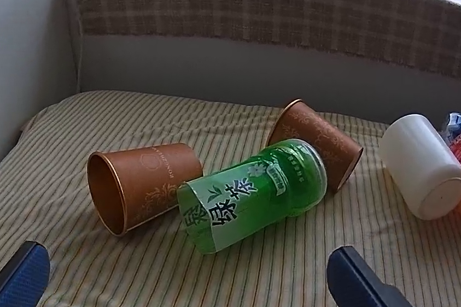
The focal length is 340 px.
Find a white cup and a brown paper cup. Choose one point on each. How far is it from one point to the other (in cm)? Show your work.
White cup: at (423, 173), depth: about 25.5 cm
Brown paper cup: at (140, 184), depth: about 25.2 cm
Difference across the image: about 25.3 cm
Depth difference = 25.5 - 25.2 = 0.3 cm
Distance = sqrt(difference across the image^2 + depth difference^2) = sqrt(25.3^2 + 0.3^2) = 25.3 cm
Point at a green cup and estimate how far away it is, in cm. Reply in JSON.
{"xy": [252, 197], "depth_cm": 24.1}
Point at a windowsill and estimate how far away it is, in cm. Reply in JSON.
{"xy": [293, 9], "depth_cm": 46.7}
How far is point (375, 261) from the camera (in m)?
0.245
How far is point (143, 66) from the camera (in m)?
0.582
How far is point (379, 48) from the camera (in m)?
0.460
